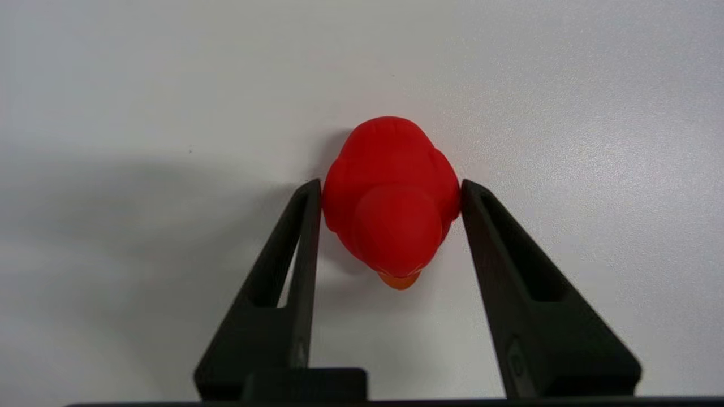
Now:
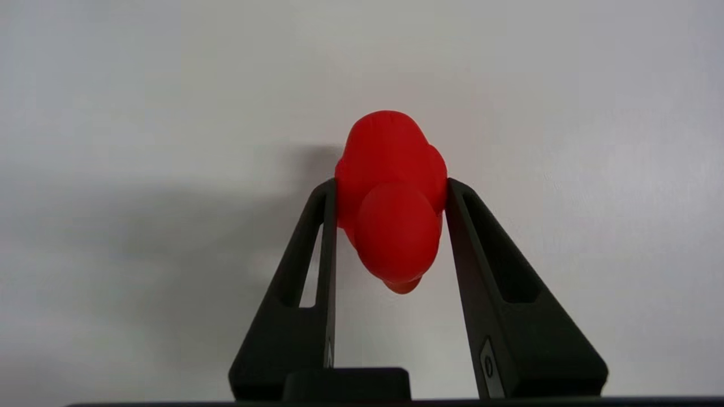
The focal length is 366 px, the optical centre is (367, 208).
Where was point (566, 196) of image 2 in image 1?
[565, 115]
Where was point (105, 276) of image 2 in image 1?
[3, 199]
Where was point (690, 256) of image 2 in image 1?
[701, 189]
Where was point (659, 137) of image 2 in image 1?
[676, 48]
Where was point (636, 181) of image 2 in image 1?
[646, 99]
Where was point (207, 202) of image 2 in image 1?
[136, 109]
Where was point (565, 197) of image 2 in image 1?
[565, 116]
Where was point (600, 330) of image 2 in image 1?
[596, 273]
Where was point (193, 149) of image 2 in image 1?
[118, 43]
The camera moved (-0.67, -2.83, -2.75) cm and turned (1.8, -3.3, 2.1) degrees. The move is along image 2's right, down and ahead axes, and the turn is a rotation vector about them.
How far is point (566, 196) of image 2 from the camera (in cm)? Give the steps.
Match in image 1: (565, 115)
Lens distortion: small
Corrected for the turn = (565, 115) rotated by (-1.8, 3.3, -2.1) degrees = (588, 117)
Shift in y = 117 - 196 = -79 px
Pixels from centre = 117 - 208 = -91 px
Depth = (focal length · move down - pixels from centre · move ahead) / shift = (366 · (-2.83) - (-91) · (-2.75)) / (-79) = (-1035.78 - 250.25) / (-79) = -1286.03 / (-79) = 16.3 cm
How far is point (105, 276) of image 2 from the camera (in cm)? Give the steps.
Match in image 1: (3, 199)
Lens distortion: small
Corrected for the turn = (3, 199) rotated by (-1.8, 3.3, -2.1) degrees = (43, 223)
Shift in x = 43 - 105 = -62 px
Pixels from centre = 43 - 367 = -324 px
Depth = (focal length · move right - pixels from centre · move ahead) / shift = (366 · (-0.67) - (-324) · (-2.75)) / (-62) = (-245.22 - 891) / (-62) = -1136.22 / (-62) = 18.3 cm
